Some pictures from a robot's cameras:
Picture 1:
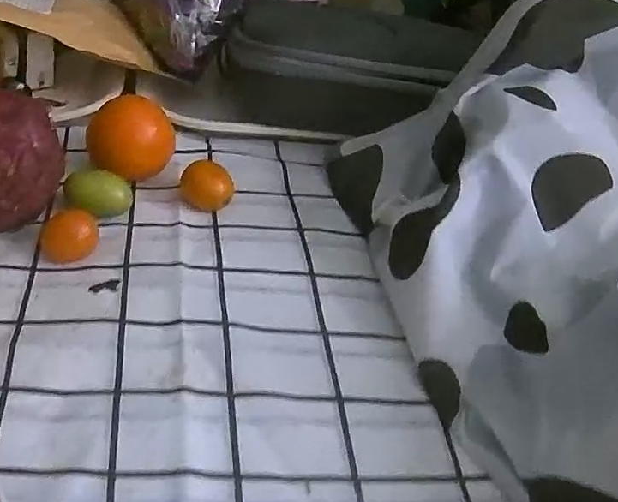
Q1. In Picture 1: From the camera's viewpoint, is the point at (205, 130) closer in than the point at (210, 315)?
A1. no

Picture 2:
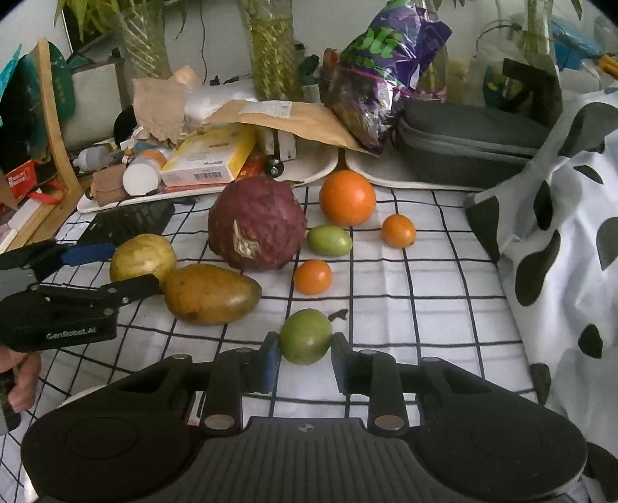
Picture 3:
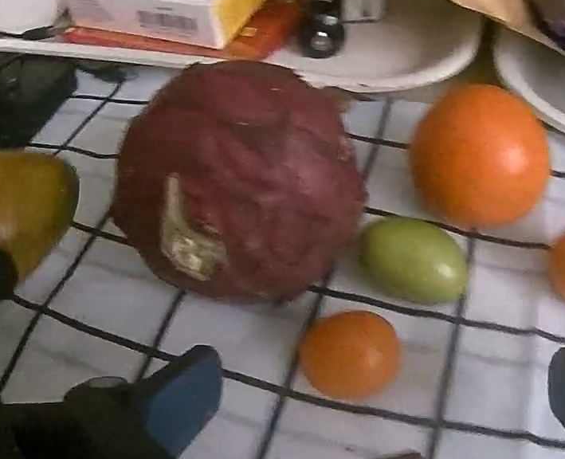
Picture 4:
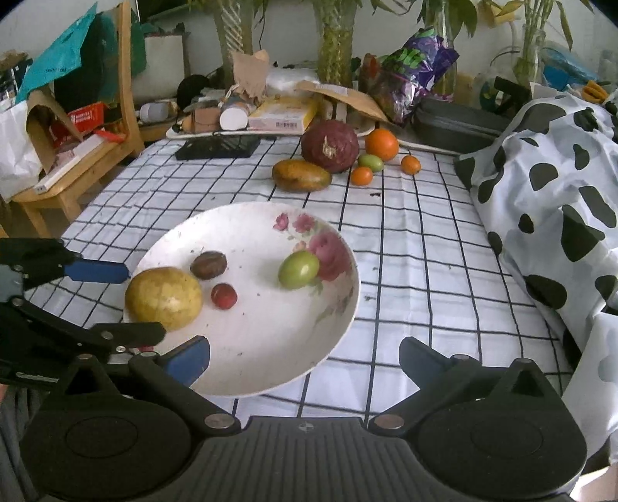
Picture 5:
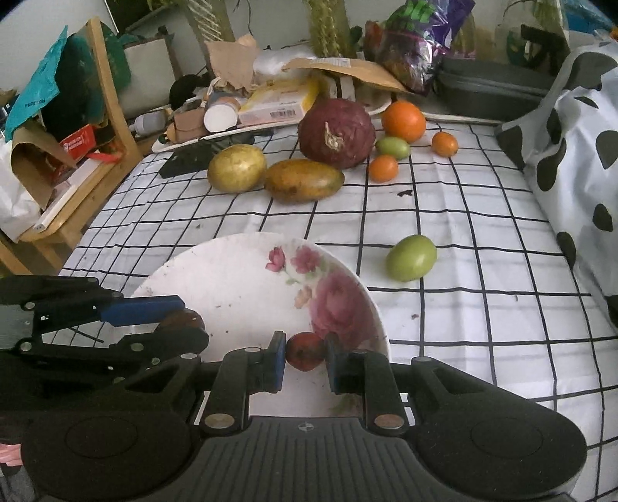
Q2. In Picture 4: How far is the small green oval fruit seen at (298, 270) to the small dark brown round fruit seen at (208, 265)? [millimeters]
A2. Approximately 81 millimetres.

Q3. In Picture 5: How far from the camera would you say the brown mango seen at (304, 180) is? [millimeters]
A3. Roughly 248 millimetres from the viewpoint.

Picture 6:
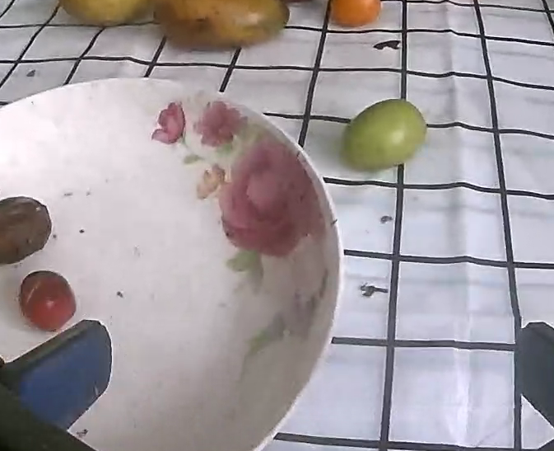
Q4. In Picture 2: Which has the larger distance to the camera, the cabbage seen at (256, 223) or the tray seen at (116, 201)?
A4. Probably the tray.

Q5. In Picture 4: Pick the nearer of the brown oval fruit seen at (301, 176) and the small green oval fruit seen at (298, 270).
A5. Going with the small green oval fruit.

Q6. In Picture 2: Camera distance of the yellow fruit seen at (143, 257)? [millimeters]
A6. It's 210 millimetres away.

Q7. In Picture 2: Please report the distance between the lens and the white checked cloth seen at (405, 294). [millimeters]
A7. Roughly 209 millimetres.

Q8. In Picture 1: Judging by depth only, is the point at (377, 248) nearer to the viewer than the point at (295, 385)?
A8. no

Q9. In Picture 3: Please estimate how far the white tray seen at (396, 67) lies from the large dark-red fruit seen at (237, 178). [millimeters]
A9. Somewhere around 155 millimetres.

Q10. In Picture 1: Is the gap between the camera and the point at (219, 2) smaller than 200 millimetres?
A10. no

